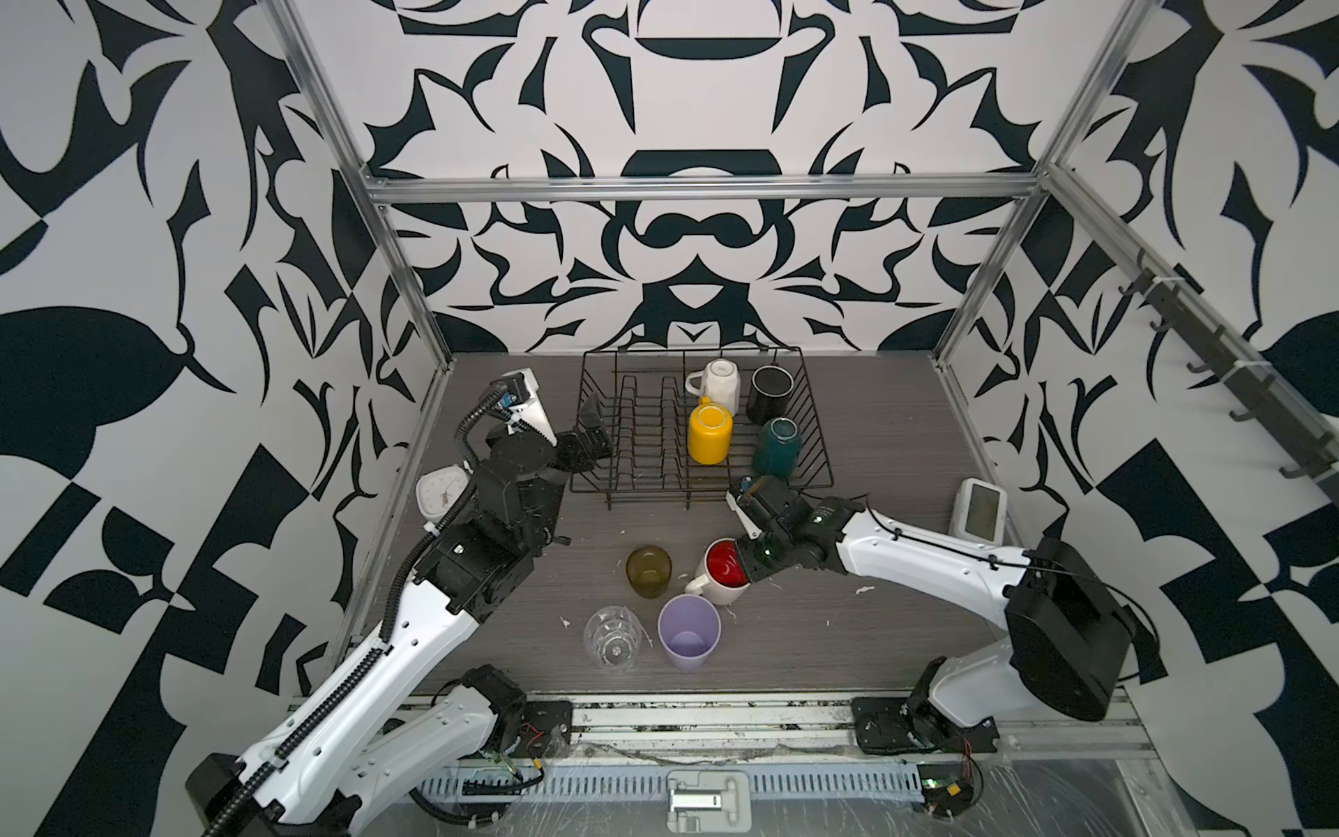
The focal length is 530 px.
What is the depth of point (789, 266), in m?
1.111
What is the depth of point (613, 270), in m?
1.112
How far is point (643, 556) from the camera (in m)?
0.839
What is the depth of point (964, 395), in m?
1.215
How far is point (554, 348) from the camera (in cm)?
126.5
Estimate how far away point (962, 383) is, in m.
1.234
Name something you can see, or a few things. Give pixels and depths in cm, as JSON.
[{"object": "black mug", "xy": [772, 386], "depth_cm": 101.8}, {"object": "yellow mug", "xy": [710, 423], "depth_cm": 95.8}, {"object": "cream mug dark green outside", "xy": [780, 437], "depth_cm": 92.1}, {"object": "white faceted mug", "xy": [720, 378], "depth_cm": 101.2}, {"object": "olive green glass cup", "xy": [648, 570], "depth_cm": 89.5}, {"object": "white digital thermometer display", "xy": [973, 506], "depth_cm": 93.3}]
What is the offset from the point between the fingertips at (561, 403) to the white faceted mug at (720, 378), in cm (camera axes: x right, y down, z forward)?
23.9, -5.1, 31.9
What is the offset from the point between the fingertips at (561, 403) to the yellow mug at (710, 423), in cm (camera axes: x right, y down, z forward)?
21.6, 3.4, 26.4
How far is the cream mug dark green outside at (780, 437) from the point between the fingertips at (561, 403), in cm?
40.8
